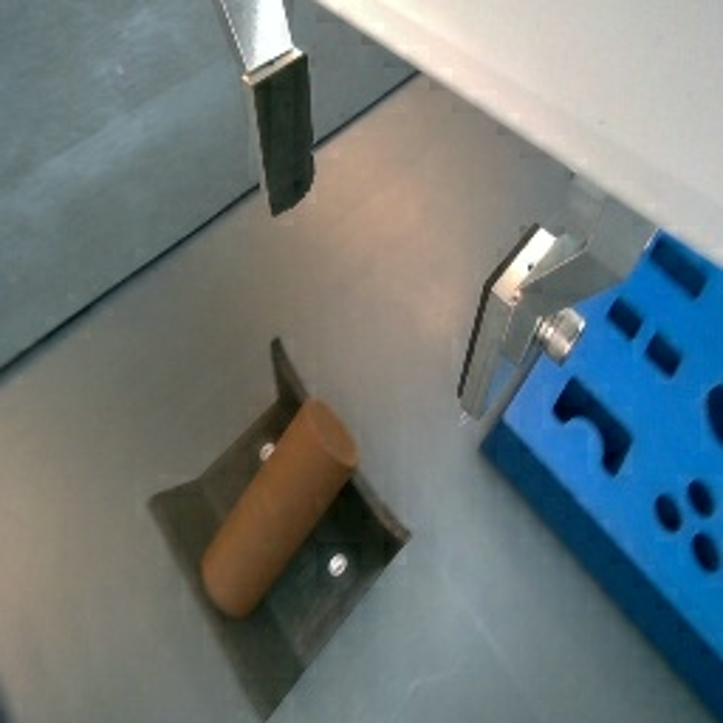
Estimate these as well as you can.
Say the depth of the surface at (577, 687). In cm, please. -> ~28.9 cm
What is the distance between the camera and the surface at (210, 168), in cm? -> ~37.8 cm
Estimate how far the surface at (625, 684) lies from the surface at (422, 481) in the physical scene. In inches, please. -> ~6.5 in
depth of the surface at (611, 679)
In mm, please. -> ~292 mm
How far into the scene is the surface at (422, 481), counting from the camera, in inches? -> ~12.9 in
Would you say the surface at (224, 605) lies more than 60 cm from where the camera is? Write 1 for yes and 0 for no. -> 0
